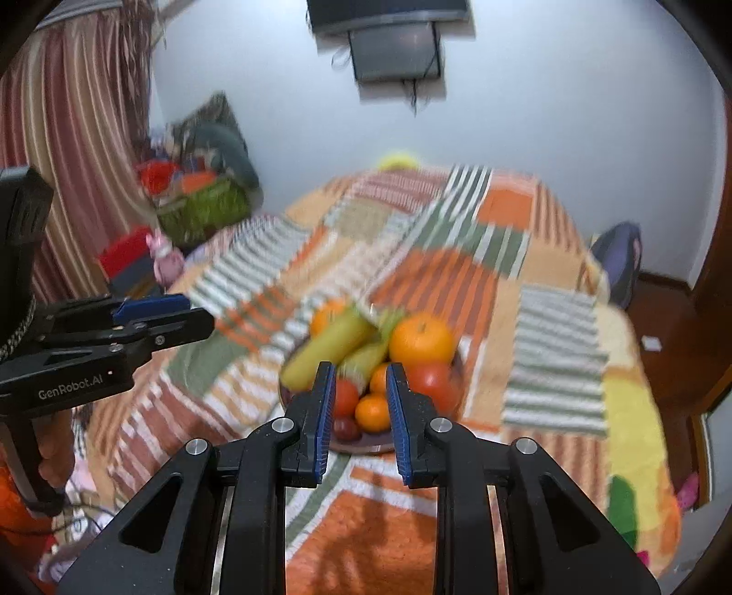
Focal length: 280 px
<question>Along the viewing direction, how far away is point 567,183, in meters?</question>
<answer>1.00</answer>
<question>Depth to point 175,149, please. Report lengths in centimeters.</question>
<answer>128</answer>
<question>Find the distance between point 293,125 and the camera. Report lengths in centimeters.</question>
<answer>127</answer>
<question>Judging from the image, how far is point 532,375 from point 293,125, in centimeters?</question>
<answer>154</answer>
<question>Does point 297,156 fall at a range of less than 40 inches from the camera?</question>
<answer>no</answer>
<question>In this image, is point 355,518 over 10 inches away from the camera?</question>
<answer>no</answer>
